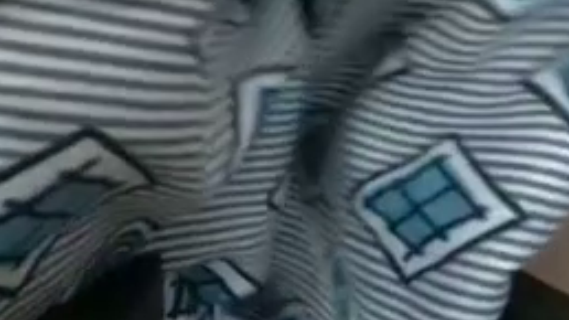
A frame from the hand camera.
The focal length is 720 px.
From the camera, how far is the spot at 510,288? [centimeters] 9.1
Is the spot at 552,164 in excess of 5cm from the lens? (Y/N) Y.
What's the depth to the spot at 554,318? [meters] 0.082
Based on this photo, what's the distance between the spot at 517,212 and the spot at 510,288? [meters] 0.010
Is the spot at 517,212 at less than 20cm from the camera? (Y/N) Y.
